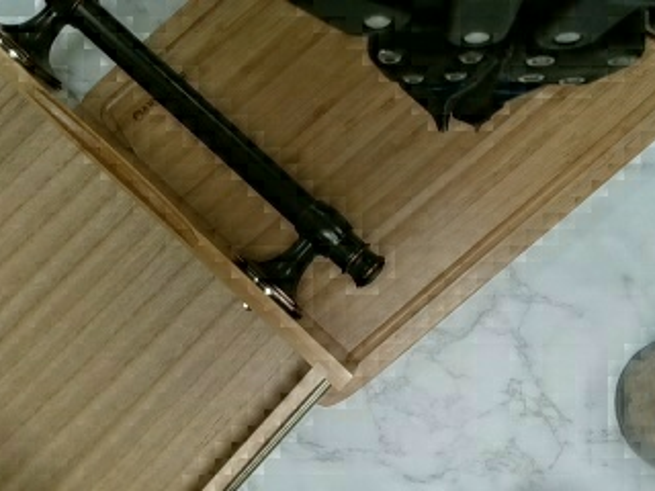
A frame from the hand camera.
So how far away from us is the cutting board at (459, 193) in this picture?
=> The camera is 44.2 cm from the cutting board at (459, 193).
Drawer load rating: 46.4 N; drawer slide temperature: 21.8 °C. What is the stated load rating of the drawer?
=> The stated load rating of the drawer is 46.4 N.
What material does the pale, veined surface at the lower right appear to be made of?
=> The surface appears to be made of marble or a marble-like material.
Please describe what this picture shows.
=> The picture shows an open wooden drawer with a black bar handle, seen from above, beside a wooden cutting board on a white and grey veined countertop, with part of a black gripper at the top.
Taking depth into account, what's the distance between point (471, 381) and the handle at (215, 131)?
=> approx 24.4 cm
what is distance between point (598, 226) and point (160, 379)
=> About 32.5 cm.
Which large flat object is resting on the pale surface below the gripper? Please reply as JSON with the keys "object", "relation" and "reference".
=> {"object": "cutting board", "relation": "on", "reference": "countertop"}
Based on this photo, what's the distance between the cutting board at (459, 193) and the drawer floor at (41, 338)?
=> Approximately 31.5 cm.
